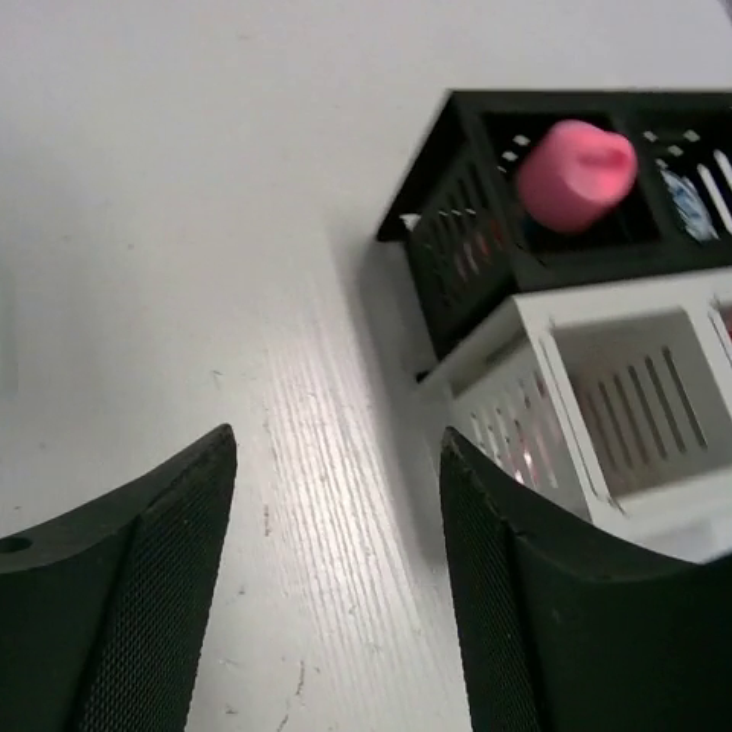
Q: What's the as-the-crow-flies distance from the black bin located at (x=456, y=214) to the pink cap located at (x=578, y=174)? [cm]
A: 6.9
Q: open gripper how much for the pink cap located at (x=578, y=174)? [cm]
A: 4.3
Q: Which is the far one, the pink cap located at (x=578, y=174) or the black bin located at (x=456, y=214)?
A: black bin
